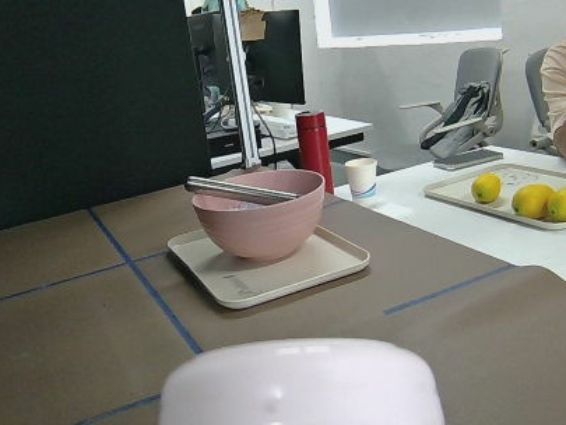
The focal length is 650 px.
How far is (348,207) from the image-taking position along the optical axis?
44.54 inches

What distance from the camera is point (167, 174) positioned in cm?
145.7

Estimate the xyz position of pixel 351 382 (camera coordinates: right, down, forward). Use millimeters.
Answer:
(12, 29, 112)

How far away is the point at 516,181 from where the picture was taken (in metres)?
1.474

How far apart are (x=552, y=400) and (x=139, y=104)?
3.522 ft

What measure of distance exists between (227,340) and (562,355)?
34.3 centimetres

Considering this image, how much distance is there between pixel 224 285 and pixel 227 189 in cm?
15.3

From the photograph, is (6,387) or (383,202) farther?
(383,202)

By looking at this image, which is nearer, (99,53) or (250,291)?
(250,291)

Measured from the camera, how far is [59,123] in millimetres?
1326

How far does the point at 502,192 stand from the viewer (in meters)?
1.410

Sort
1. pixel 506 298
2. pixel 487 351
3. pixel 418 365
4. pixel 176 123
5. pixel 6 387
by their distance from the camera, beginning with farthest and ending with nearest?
pixel 176 123
pixel 506 298
pixel 6 387
pixel 487 351
pixel 418 365

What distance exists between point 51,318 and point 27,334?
0.048 m

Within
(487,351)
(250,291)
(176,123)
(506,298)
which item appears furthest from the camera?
(176,123)

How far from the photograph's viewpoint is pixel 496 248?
3.718 feet

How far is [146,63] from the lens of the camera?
4.552ft

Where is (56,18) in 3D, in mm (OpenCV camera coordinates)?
(-459, -393, 1284)

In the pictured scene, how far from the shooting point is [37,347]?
0.774 meters

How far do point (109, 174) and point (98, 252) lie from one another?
35.4 centimetres

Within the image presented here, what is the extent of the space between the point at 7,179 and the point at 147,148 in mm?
300

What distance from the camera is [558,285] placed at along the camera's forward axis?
0.754 metres

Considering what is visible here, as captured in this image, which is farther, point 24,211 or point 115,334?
point 24,211

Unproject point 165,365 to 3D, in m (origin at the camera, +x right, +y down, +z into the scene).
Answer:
(-0.127, 0.165, 0.695)
